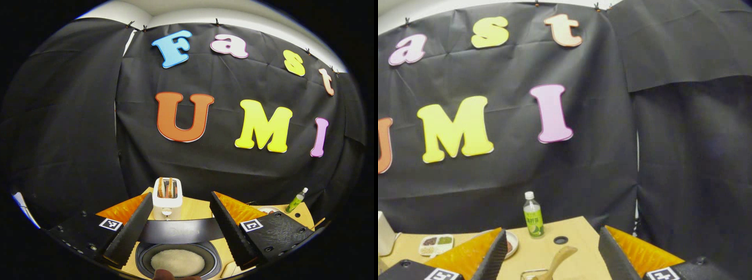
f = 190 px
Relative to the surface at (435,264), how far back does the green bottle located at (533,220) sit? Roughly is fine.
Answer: approx. 520 millimetres
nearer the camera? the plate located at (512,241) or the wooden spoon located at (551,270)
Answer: the wooden spoon
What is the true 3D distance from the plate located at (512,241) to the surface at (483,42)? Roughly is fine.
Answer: approx. 1075 millimetres
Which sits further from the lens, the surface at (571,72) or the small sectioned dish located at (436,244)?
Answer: the surface at (571,72)
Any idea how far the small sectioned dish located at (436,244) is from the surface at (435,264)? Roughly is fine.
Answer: approx. 718 millimetres
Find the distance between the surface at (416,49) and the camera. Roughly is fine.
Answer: approx. 624 millimetres
